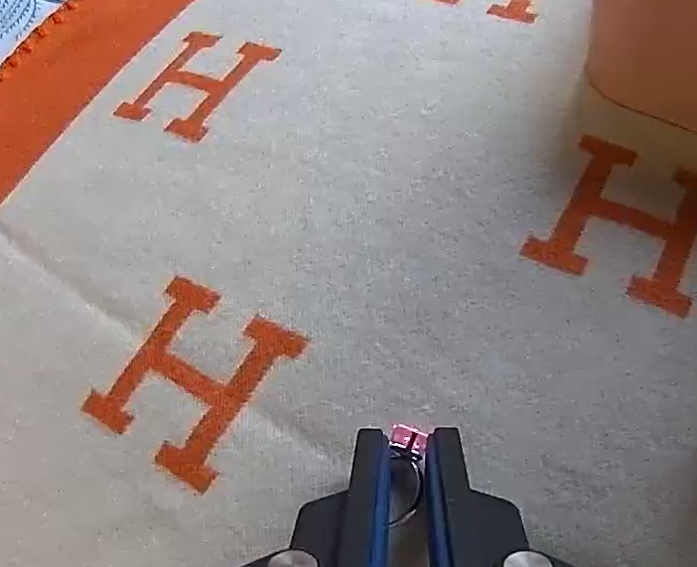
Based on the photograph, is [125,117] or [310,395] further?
[125,117]

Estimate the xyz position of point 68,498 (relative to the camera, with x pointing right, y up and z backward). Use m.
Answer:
(-0.073, -0.054, -0.138)

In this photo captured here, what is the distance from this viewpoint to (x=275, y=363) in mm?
145

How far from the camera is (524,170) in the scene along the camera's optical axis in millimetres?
158

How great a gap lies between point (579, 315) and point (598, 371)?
1.5 cm

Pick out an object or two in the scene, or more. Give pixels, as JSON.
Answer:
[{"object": "pink ring", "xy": [409, 439]}]

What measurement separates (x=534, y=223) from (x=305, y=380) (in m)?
0.069

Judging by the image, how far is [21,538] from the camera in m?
0.135

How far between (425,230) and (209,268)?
0.058 meters

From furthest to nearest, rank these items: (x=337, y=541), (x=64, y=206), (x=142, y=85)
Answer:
1. (x=142, y=85)
2. (x=64, y=206)
3. (x=337, y=541)

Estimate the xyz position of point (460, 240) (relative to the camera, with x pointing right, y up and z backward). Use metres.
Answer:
(0.028, 0.011, -0.152)

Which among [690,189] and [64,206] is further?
[64,206]

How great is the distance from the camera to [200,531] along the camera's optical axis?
0.129 m

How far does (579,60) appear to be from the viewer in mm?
174

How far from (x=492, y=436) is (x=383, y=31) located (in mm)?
137

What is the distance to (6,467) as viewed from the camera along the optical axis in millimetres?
146

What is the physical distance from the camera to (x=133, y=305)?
0.528ft

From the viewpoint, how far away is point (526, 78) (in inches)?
6.83
